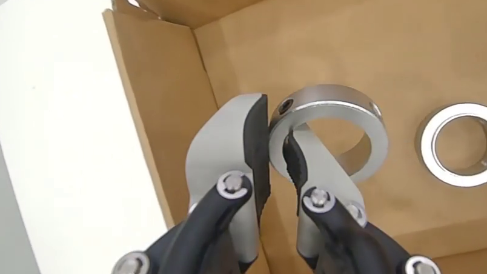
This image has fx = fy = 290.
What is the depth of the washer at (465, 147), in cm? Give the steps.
Actual size ≈ 5.0 cm
Edge pixels: (465, 102), (465, 187)
Apparent size = 187 - 102 = 85 px
Depth = focal length · actual size / apparent size = 290 · 5.0 / 85 = 17.1 cm
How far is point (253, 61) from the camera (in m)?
0.208
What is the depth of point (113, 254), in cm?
25.4
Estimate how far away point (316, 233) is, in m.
0.082
